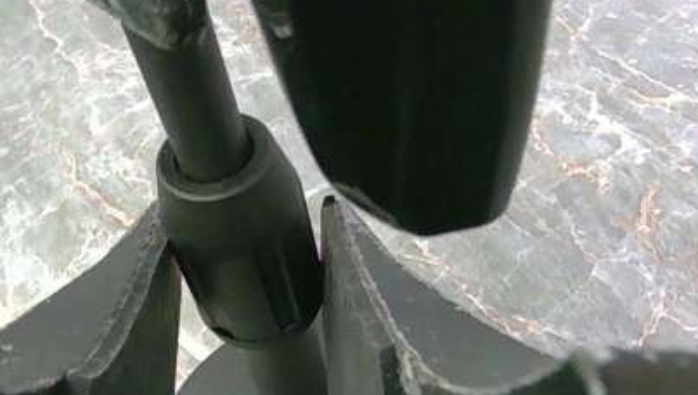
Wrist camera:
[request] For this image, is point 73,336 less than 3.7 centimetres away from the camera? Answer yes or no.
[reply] No.
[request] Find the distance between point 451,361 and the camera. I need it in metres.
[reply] It's 0.075 metres away.
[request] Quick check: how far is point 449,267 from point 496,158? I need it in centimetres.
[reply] The distance is about 21.0 centimetres.
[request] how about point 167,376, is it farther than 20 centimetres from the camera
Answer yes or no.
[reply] No.
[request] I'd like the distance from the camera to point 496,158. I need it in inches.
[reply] It's roughly 2.6 inches from the lens.
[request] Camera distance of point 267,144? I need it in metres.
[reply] I'd say 0.116 metres.
